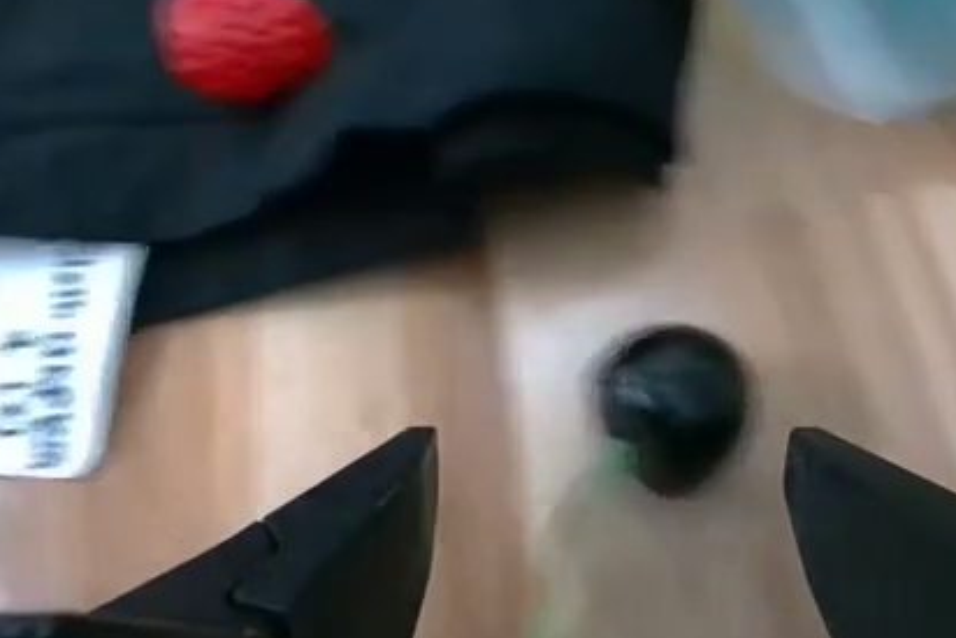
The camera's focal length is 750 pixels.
Question: Give your best guess for how wide the small dark berry at pixel (674,400) is.
Answer: Approx. 2.2 cm.

Question: how far away is the small dark berry at pixel (674,400) from the red berry at pixel (240,33)
Answer: Approx. 10.0 cm.

